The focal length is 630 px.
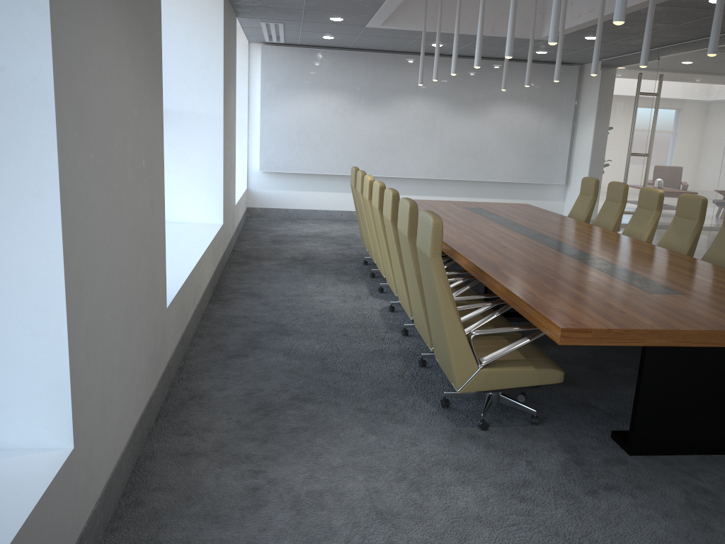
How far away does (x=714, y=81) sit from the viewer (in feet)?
30.0

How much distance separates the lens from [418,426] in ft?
13.8

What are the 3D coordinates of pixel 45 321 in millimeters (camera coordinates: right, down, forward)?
(-1211, 191, 2400)

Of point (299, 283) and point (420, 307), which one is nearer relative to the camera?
point (420, 307)

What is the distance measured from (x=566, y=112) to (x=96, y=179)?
12.3m

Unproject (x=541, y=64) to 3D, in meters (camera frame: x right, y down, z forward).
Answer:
(3.73, -4.32, 13.09)

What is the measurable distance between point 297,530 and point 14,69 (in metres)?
2.32

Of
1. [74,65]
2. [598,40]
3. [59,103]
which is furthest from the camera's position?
[598,40]

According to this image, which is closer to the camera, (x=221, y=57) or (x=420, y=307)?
(x=420, y=307)

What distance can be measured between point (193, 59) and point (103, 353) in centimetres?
584

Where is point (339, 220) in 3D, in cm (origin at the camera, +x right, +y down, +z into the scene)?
(-49, -110, 1342)

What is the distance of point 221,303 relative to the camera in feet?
22.3

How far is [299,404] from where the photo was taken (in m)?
4.42

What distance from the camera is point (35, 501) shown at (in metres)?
2.17

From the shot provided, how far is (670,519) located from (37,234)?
10.9 feet

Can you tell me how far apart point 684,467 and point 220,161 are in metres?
6.32

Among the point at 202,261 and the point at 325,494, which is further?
the point at 202,261

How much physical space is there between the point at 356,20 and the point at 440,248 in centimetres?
659

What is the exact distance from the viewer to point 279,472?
11.6 feet

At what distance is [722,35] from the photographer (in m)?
8.96

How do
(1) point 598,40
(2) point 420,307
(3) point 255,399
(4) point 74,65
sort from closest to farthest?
(4) point 74,65 < (3) point 255,399 < (2) point 420,307 < (1) point 598,40

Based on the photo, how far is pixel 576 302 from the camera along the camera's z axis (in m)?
4.06

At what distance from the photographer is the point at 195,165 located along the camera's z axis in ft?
26.6
